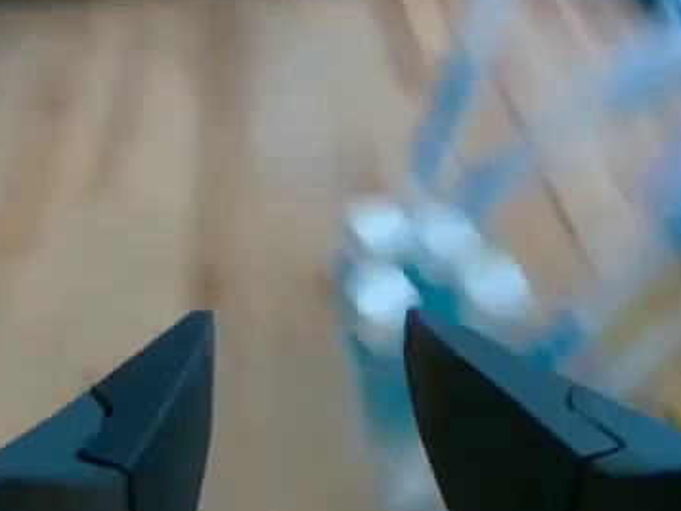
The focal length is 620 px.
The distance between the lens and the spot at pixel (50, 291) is 0.338 m.
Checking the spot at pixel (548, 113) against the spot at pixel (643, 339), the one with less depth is the spot at pixel (643, 339).
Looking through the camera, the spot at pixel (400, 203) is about 0.383 m away.
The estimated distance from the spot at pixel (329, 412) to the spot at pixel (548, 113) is 0.264 m.
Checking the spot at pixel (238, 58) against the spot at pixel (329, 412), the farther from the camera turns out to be the spot at pixel (238, 58).
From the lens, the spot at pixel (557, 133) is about 0.423 m away.
